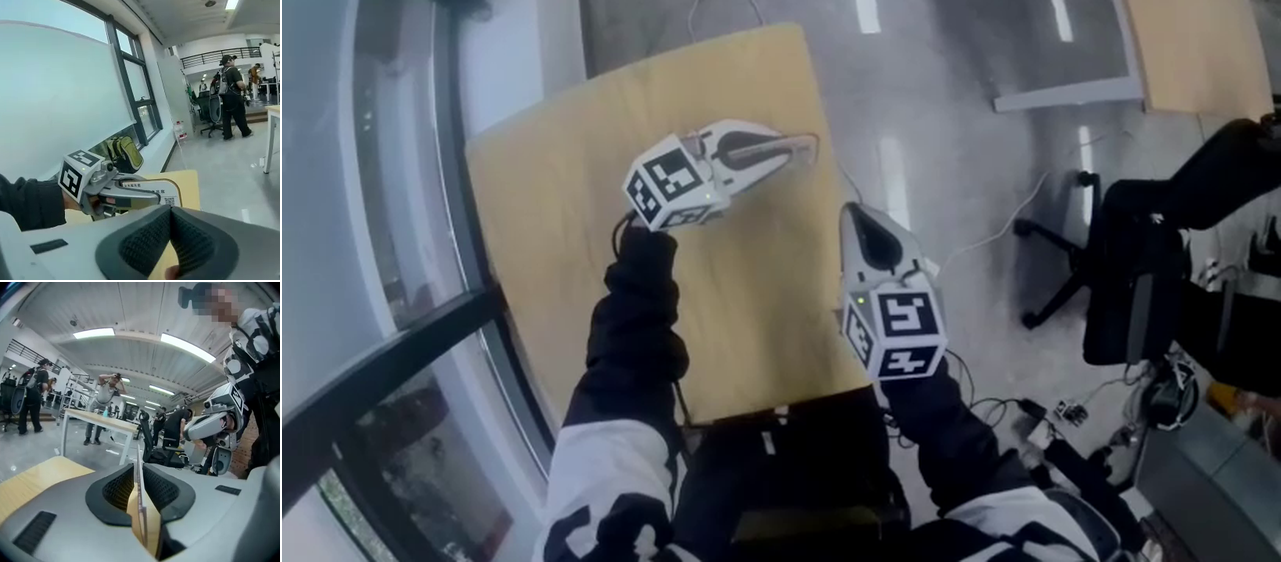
camera range to the stand at (162, 200) (centimetres) = 19
depth reading for the surface at (259, 109) (centimetres) = 221
the surface at (229, 69) observed depth (centimetres) = 137
larger camera distance the surface at (261, 158) or the surface at (155, 89) = surface at (155, 89)
the surface at (160, 91) depth from viewpoint (centimetres) = 238
distance between the surface at (241, 99) and the stand at (162, 200) (centimetres) = 211
the surface at (224, 163) z-depth (centimetres) = 128
the surface at (261, 158) → the surface at (224, 163) length (centimetres) = 52
